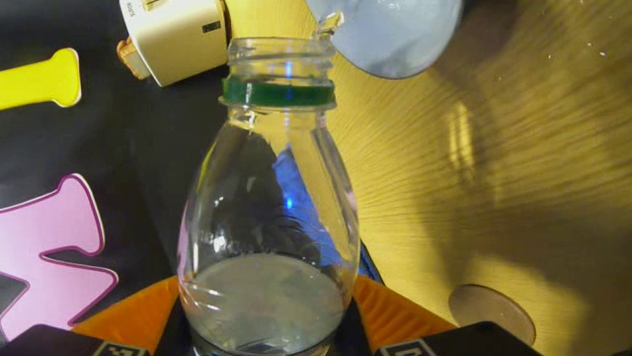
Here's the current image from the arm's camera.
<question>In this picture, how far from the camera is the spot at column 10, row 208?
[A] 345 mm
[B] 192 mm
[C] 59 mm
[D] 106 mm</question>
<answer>[A]</answer>
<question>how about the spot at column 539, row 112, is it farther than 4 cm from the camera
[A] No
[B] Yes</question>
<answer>[B]</answer>
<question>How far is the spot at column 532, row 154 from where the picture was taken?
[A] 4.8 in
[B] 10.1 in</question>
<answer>[A]</answer>
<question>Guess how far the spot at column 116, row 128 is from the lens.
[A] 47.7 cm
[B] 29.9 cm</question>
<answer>[A]</answer>
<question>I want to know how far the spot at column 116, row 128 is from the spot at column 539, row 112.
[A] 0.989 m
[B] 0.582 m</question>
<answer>[B]</answer>
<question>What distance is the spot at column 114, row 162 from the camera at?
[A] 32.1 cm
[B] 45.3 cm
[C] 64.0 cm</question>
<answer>[B]</answer>
